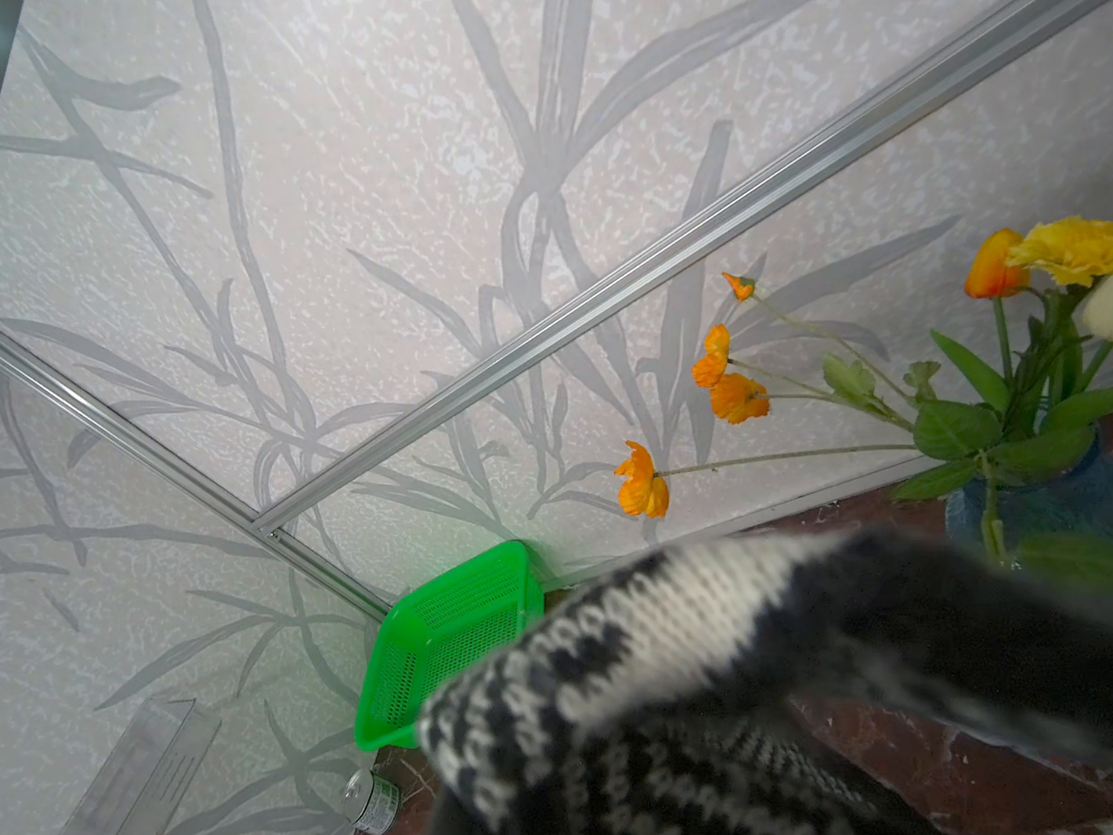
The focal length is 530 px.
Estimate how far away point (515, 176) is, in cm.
52.6
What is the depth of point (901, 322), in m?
0.547
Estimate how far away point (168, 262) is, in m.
0.672
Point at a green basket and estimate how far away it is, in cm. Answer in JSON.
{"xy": [475, 606], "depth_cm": 98.9}
